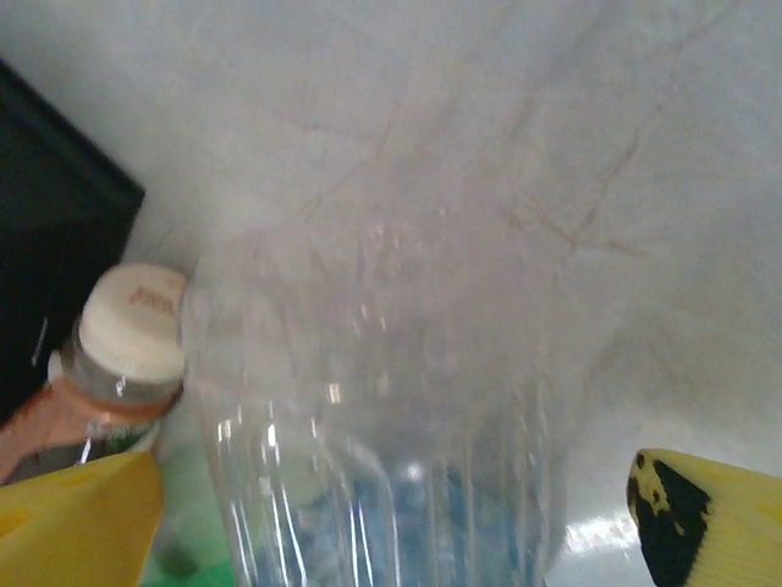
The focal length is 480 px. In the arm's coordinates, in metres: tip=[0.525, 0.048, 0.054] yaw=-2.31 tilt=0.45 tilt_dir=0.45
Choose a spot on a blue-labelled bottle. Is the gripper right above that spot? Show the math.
Blue-labelled bottle: at (379, 416)
Going straight down, the gripper lands at: (445, 398)
Gap right in the picture ≈ -0.018 m
Gap up in the picture ≈ -0.008 m
Picture right, in the arm's axes = (cos(yaw), sin(yaw)) = (cos(-2.31), sin(-2.31)) = (-0.674, -0.739)
Picture up, in the arm's axes = (-sin(yaw), cos(yaw)) = (0.739, -0.674)
Move = gap right * picture right + gap up * picture up = -0.018 * (-0.674, -0.739) + (-0.008) * (0.739, -0.674) = (0.006, 0.019) m
Goal = tip + move = (0.525, 0.048) + (0.006, 0.019) = (0.531, 0.067) m
Distance to move = sqrt(0.006^2 + 0.019^2) = 0.01992 m
Lined up (within 0.02 m)? 0.01992 < 0.02, so yes
